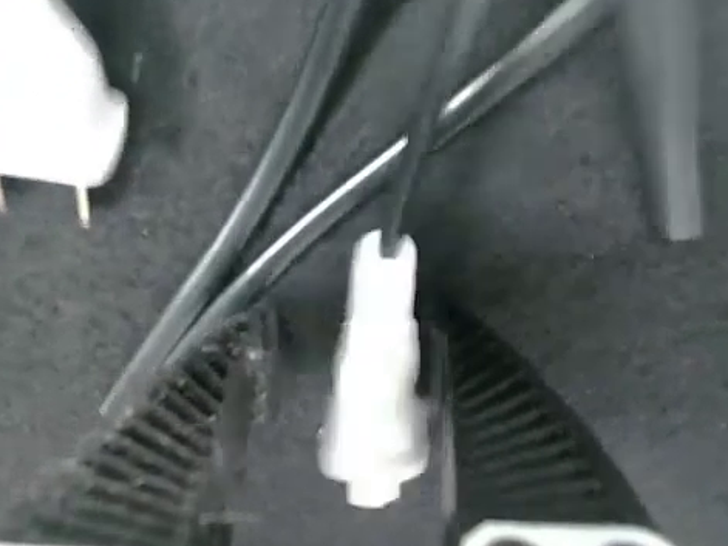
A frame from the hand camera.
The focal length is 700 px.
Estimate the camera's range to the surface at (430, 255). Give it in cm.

10.9 centimeters

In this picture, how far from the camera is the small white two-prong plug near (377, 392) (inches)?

4.2 inches

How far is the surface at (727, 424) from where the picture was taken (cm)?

12.4 centimeters

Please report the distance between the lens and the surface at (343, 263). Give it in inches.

4.3 inches

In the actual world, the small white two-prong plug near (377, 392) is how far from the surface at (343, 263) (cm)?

2.1 centimeters

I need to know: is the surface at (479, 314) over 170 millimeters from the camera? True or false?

false

